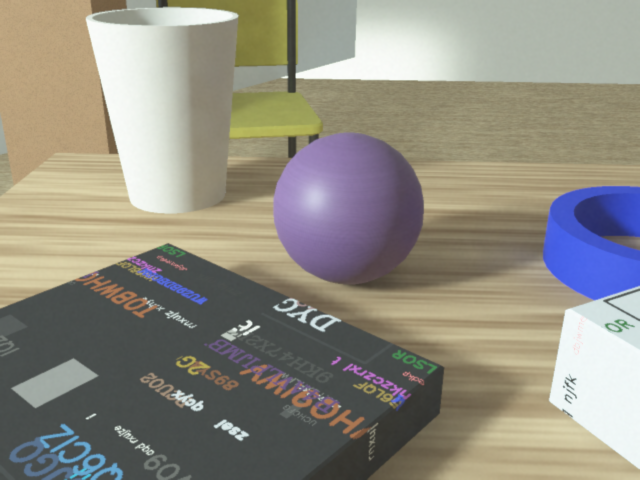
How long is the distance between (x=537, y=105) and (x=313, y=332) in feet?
13.334

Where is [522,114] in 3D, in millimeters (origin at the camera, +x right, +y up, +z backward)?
(1117, 692, -3823)

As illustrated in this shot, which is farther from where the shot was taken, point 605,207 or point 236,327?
point 605,207

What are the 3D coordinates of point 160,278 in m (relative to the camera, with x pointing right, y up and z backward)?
(-0.063, -0.015, -0.275)

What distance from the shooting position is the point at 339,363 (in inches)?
8.77

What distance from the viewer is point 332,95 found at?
13.770 feet

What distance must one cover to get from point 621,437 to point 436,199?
0.218 m

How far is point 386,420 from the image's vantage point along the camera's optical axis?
0.202 meters

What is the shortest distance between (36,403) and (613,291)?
0.751 ft

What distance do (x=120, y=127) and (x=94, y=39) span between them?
4.6 centimetres

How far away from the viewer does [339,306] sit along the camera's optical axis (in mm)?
296

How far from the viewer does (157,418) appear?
0.648ft

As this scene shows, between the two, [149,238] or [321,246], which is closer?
[321,246]

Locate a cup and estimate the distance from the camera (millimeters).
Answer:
(169, 101), 355 millimeters

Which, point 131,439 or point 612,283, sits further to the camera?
point 612,283

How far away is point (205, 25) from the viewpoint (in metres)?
0.344

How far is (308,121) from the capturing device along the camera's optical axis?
1890mm

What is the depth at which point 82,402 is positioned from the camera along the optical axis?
204 millimetres
